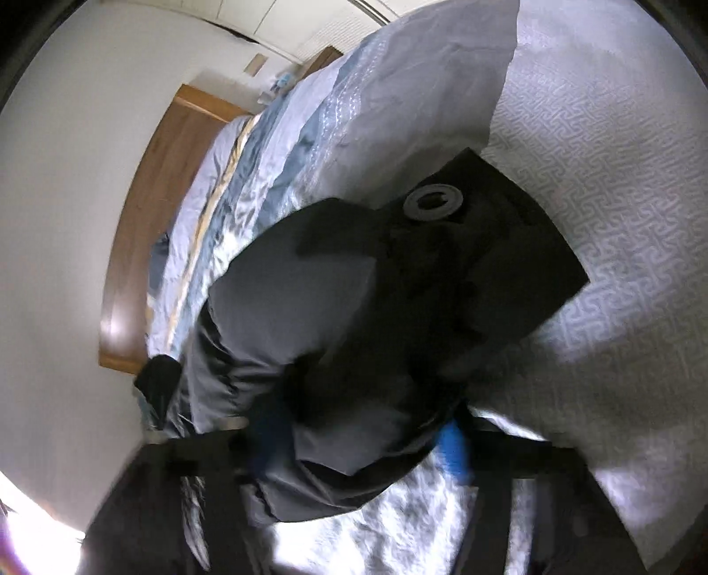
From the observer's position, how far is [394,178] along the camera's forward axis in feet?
0.49

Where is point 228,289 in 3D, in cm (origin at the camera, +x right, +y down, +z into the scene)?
(-5.8, -0.5, 11.1)

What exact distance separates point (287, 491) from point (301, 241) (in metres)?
0.10

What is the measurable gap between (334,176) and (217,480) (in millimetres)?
206

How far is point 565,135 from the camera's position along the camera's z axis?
77 millimetres

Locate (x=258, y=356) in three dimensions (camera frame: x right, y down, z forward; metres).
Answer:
(-0.041, 0.022, 0.104)

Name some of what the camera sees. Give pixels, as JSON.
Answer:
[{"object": "round eyelet", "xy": [434, 204]}]

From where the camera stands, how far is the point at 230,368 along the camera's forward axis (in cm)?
12.2

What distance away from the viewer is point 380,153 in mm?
164

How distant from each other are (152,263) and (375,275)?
5.447ft

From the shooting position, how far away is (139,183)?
3.423ft

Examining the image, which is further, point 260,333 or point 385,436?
point 260,333

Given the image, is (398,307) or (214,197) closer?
(398,307)

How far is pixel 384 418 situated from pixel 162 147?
171.5cm

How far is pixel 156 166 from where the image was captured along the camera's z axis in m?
1.06

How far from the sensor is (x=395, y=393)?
0.07m

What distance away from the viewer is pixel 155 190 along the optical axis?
1.12 meters

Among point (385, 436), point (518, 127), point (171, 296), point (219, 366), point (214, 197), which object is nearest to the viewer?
point (385, 436)
